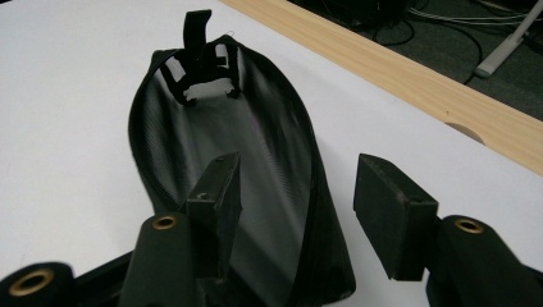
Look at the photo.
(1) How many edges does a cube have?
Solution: A cube has twelve edges.
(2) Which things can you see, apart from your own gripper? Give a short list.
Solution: Black fabric item, white surface, wooden edge, cables, floor
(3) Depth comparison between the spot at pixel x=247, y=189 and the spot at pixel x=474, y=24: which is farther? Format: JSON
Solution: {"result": "spot at pixel x=474, y=24"}
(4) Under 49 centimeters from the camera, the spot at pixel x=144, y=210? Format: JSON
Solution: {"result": true}
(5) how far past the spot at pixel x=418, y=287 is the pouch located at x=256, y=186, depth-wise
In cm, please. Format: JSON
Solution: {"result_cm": 4}
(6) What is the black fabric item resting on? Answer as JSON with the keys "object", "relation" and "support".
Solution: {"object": "black fabric item", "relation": "on", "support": "white surface"}
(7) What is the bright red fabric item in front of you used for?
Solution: It's black, not red.
